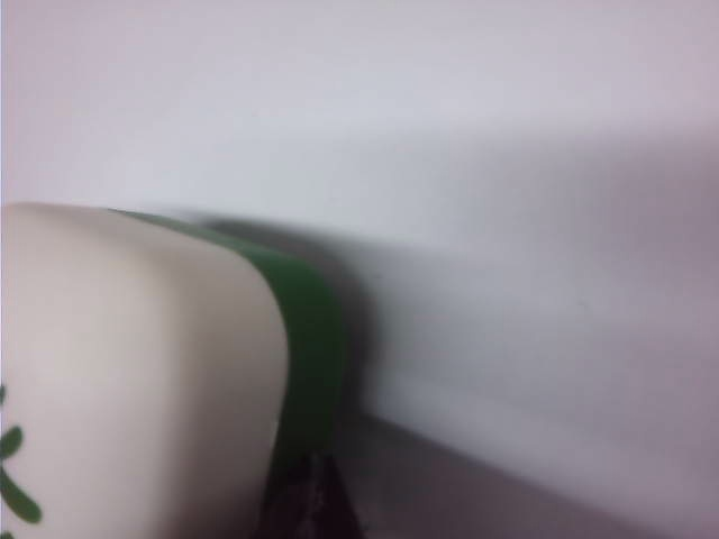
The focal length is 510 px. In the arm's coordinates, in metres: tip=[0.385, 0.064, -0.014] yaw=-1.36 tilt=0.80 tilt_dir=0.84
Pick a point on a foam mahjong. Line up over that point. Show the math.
Foam mahjong: pixel (136, 372)
Going straight down, the gripper lands at: (318, 466)
Gap right in the picture: about -0.010 m
Gap up in the picture: about 0.021 m
Picture right, in the arm's axes = (cos(yaw), sin(yaw)) = (cos(-1.36), sin(-1.36)) = (0.209, -0.978)
Picture up, in the arm's axes = (-sin(yaw), cos(yaw)) = (0.978, 0.209)
Move = gap right * picture right + gap up * picture up = -0.010 * (0.209, -0.978) + 0.021 * (0.978, 0.209) = (0.018, 0.014) m
Target = tip + move = (0.385, 0.064) + (0.018, 0.014) = (0.403, 0.078) m
Length of the move = sqrt(0.018^2 + 0.014^2) = 0.023 m
Lined up before moving (within 0.02 m)? 0.023 >= 0.02, so no
